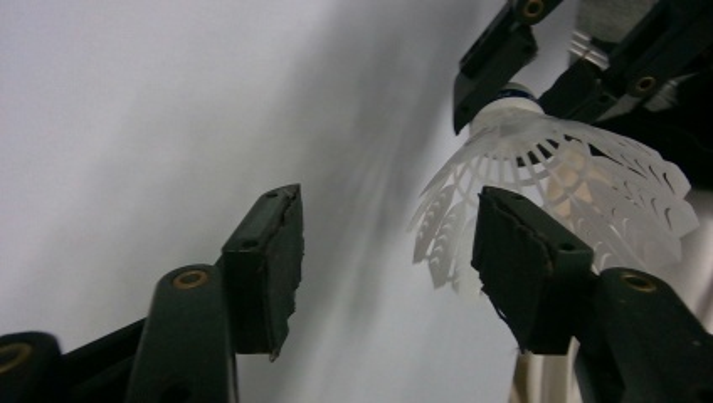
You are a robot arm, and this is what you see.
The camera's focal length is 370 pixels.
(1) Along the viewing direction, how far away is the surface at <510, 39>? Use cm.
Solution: 11.4 cm
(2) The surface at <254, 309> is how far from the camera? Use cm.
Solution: 7.5 cm
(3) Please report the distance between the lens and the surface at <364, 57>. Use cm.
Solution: 23.3 cm
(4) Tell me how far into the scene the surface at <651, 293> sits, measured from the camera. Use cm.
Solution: 6.3 cm
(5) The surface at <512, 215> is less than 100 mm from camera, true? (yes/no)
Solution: yes
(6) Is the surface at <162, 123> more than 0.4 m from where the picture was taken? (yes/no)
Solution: no
